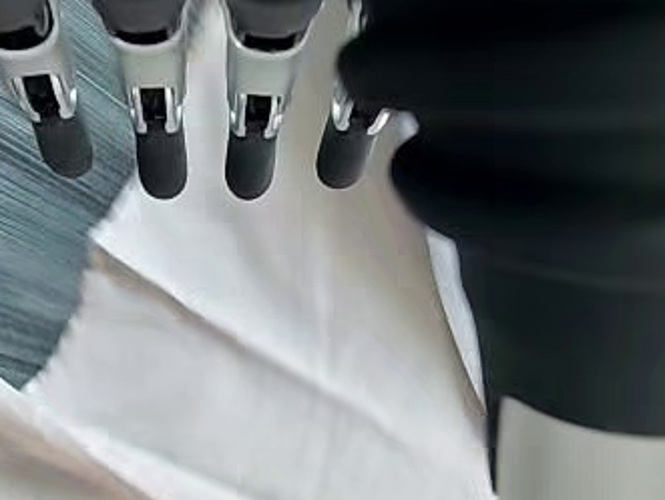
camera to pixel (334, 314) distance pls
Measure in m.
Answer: It's roughly 0.37 meters from the lens.
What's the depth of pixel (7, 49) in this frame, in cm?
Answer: It's 12 centimeters away.
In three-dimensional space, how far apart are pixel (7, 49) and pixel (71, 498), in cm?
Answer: My estimate is 33 centimeters.
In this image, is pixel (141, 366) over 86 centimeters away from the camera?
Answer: no
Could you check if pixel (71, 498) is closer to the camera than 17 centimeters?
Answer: no
